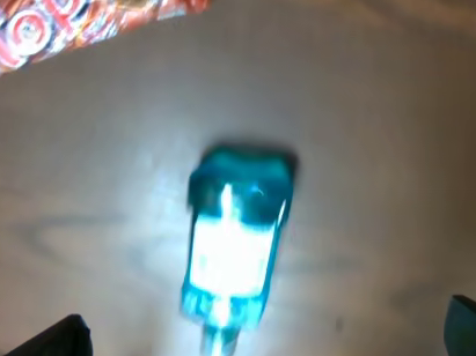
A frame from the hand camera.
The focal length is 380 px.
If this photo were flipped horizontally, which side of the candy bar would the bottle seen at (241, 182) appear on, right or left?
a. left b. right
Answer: a. left
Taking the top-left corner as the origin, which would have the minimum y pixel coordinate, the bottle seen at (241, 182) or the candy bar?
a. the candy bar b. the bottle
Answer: a. the candy bar
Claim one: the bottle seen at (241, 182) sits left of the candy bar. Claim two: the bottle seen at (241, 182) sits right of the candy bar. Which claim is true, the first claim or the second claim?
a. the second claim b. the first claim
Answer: a. the second claim
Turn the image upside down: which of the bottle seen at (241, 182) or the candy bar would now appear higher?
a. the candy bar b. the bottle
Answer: b. the bottle
